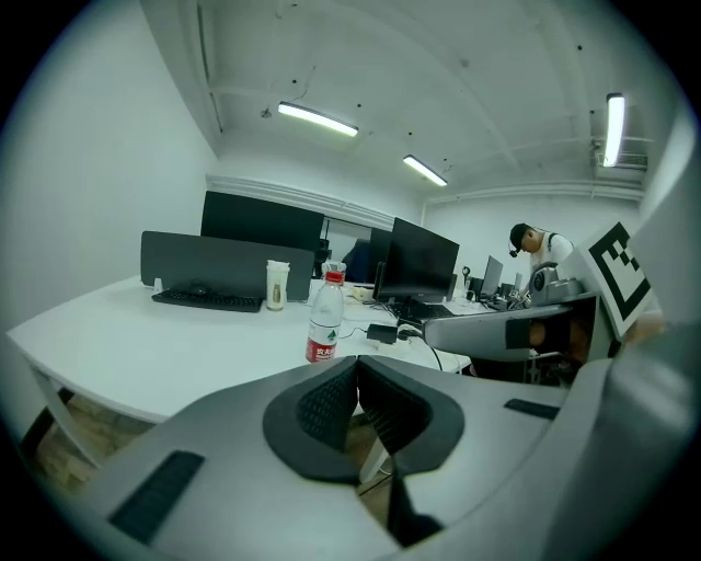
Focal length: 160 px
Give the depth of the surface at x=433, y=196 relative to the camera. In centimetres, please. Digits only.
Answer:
391.5
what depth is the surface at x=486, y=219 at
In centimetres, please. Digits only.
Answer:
277.2
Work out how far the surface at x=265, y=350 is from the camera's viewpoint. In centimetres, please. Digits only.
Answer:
37.4
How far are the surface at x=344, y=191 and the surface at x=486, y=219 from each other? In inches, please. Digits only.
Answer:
120.1
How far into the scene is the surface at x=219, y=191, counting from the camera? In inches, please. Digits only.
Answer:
86.2
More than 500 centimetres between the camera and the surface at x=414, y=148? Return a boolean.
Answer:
False
